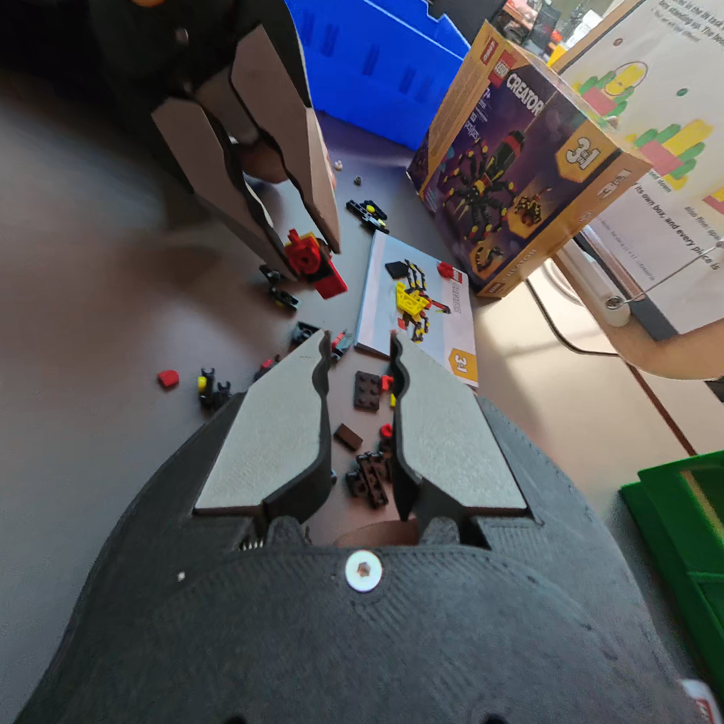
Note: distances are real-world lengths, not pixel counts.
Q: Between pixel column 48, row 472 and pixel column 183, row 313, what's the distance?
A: 92 millimetres
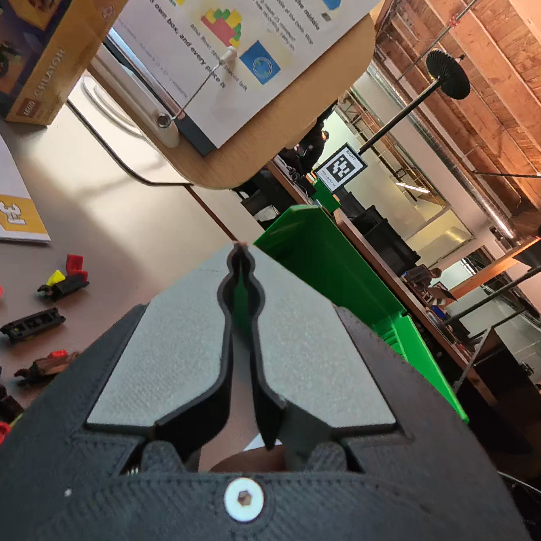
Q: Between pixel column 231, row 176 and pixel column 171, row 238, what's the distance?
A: 78 millimetres
